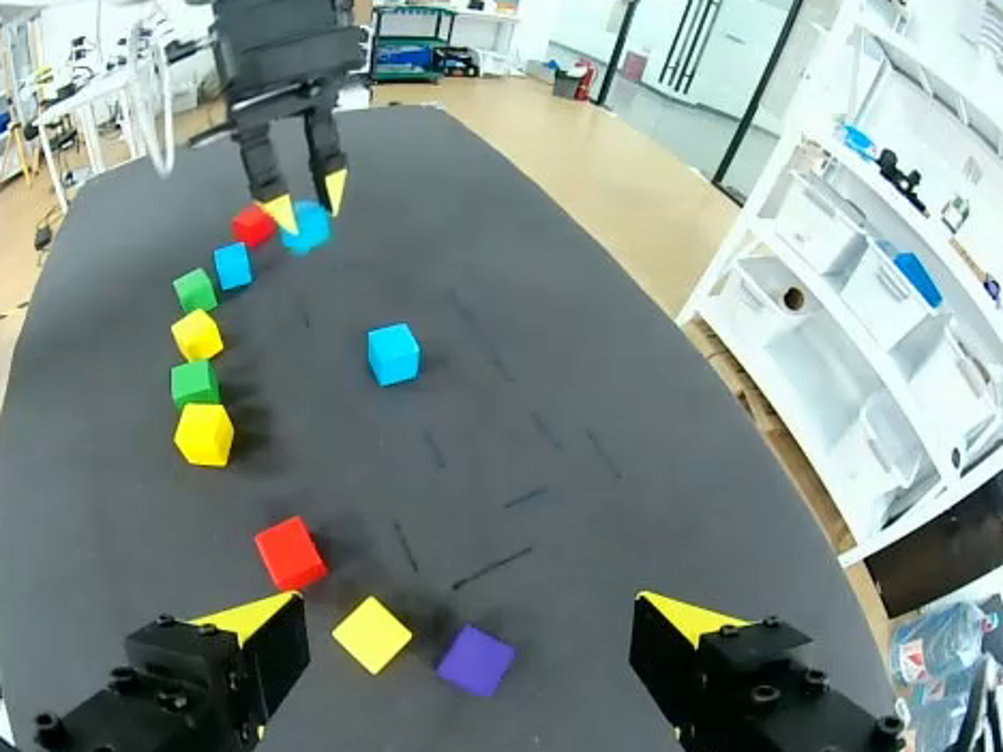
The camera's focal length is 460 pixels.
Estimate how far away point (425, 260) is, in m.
0.42
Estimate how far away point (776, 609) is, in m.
0.29
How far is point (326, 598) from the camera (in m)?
0.24
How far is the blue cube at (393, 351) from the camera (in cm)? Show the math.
Actual span: about 4.1 cm
Endpoints: (387, 326), (400, 380)
Span in the image = sqrt((400 - 387)^2 + (380 - 326)^2) = 56 px
Depth = focal length * actual span / span in the image = 460 * 4.1 / 56 = 33.7 cm
